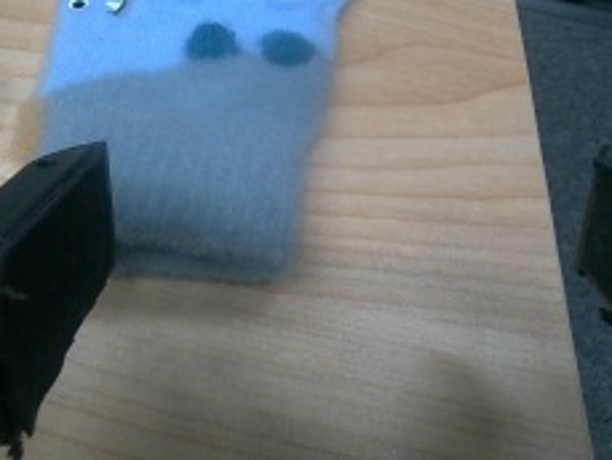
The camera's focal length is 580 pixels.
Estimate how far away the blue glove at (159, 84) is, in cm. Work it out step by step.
Real span ≈ 6.9 cm
Edge pixels: (50, 57), (319, 126)
Span in the image = √((319 - 50)² + (126 - 57)²) = 278 px
Distance from the camera = focal length × real span / span in the image = 580 × 6.9 / 278 = 14.4 cm
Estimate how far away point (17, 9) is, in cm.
16.6
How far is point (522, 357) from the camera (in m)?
0.12
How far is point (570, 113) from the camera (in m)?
1.02
